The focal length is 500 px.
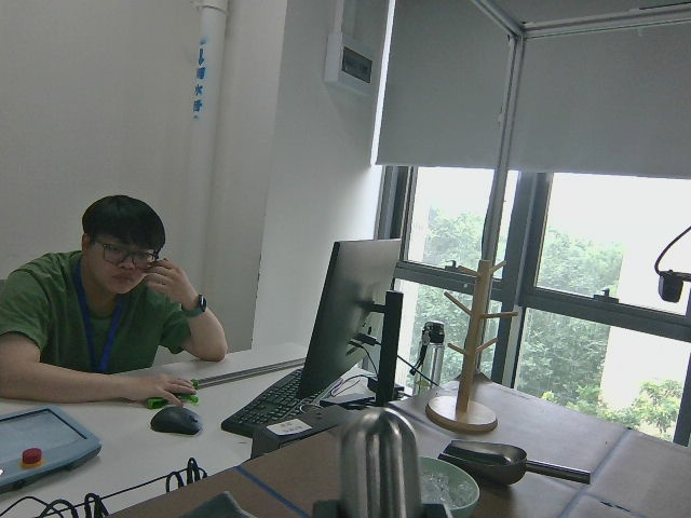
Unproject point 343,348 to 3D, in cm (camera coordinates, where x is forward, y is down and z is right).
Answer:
(116.5, 20.0, -0.5)

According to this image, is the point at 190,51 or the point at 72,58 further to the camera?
the point at 190,51

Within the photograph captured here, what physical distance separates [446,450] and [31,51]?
1.55m

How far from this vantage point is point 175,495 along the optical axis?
65.2cm

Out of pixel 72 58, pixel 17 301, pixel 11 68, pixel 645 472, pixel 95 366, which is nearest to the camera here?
pixel 645 472

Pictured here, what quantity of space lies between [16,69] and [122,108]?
0.30 m

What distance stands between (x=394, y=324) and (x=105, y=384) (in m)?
0.66

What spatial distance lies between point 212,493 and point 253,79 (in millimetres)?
1353

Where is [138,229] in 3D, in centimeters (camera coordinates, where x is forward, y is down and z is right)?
(110.8, -7.2, -45.7)

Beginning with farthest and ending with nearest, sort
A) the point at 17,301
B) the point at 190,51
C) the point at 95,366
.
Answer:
the point at 190,51, the point at 95,366, the point at 17,301

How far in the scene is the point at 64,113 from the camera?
1.53m

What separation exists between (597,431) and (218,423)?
0.78 meters

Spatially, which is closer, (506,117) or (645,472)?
(645,472)

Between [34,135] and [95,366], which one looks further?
[34,135]

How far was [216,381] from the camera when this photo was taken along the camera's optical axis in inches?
48.73

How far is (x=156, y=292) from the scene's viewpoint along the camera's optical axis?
1263mm

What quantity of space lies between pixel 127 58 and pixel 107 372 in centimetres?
102.5

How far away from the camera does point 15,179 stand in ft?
4.84

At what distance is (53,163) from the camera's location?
1535mm

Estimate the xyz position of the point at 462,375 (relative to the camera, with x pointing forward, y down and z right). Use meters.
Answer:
(1.001, 0.225, 0.232)

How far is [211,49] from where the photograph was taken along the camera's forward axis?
67.12 inches

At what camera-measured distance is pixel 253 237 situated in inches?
66.24

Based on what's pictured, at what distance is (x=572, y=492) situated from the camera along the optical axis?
2.584 ft
